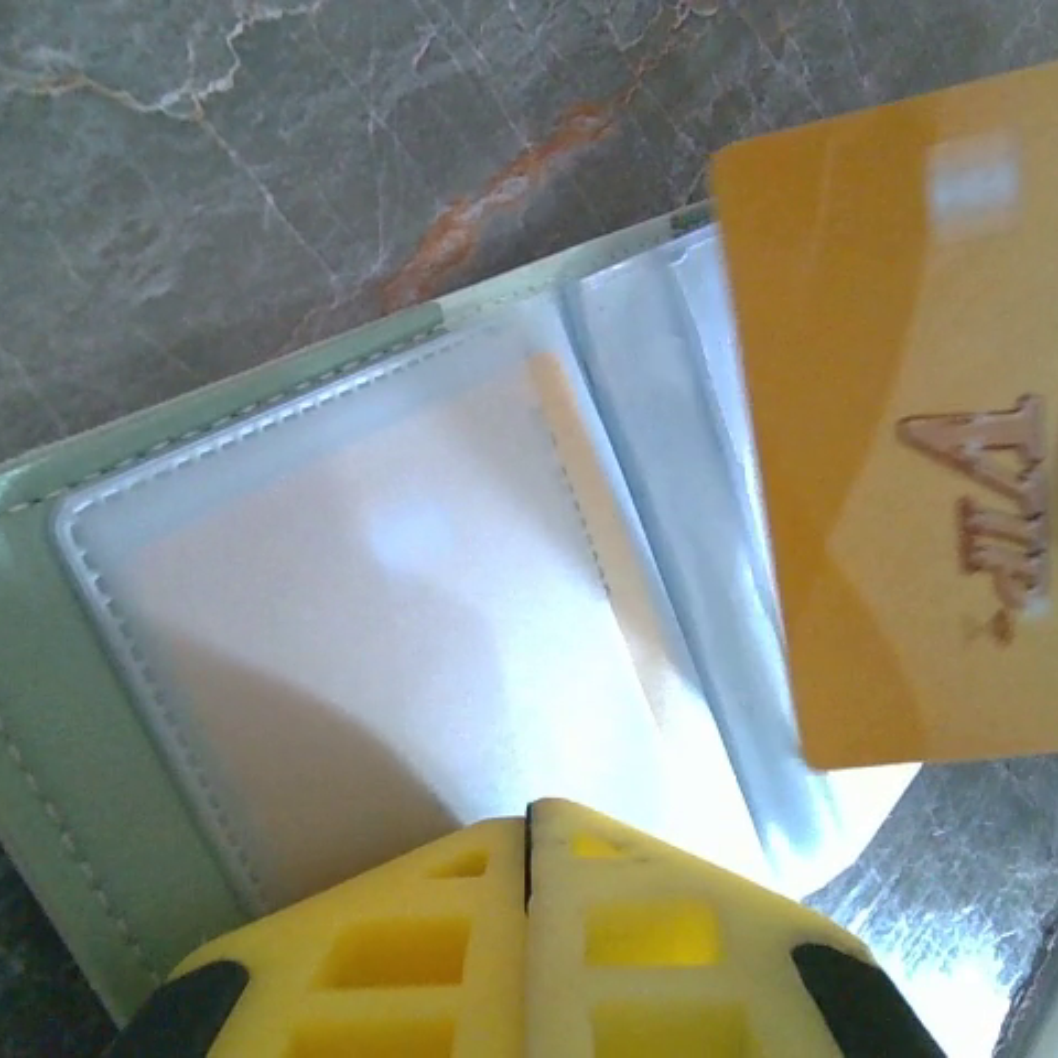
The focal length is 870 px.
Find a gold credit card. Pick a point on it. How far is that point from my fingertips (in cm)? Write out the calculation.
Where the fingertips would meet: pixel (542, 852), depth ≈ 9.4 cm
Gold credit card: pixel (970, 263), depth ≈ 9.3 cm
Ahead = object depth - fingertip depth = 9.3 - 9.4 = -0.1 cm
Right of the fingertips ≈ 4.6 cm
Down from the fingertips ≈ -6.4 cm
Straight-line distance = √(ahead² + right² + down²) = √((-0.1)² + 4.6² + (-6.4)²) = 7.9 cm
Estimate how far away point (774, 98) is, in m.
0.15
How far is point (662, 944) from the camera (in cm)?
7.2
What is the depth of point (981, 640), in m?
0.11
